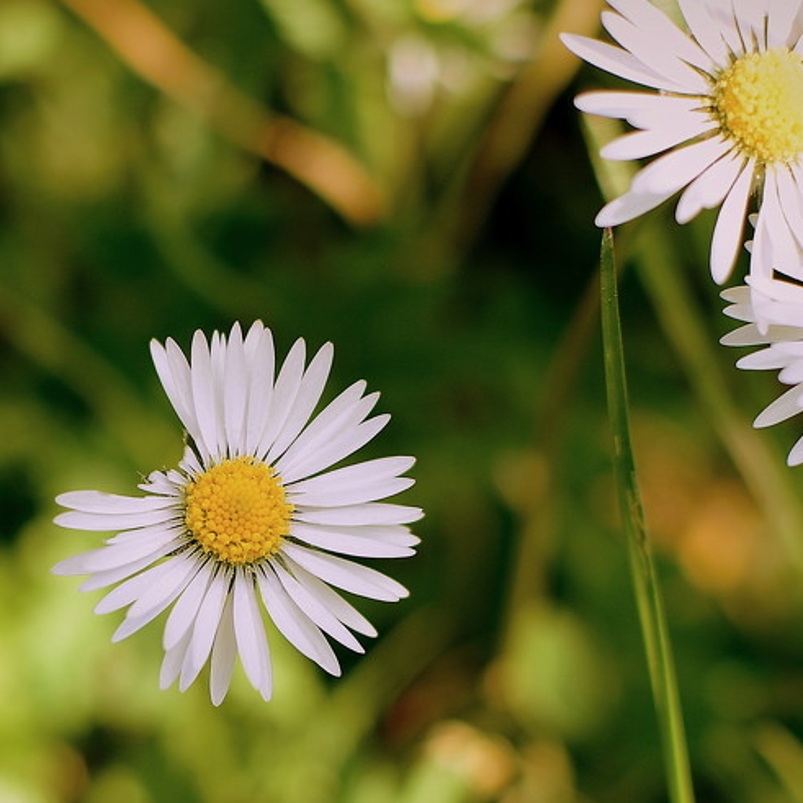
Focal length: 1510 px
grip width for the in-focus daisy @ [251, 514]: 2.2 cm
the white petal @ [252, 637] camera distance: 8.8 cm
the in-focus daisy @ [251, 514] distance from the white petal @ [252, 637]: 0.8 cm
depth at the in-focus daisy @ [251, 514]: 9.0 cm
